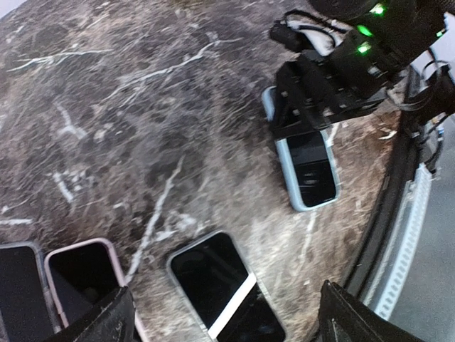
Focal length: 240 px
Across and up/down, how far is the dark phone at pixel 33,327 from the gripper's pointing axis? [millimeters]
left 191 millimeters and down 120 millimeters
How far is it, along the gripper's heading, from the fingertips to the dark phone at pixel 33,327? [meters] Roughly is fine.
0.02 meters
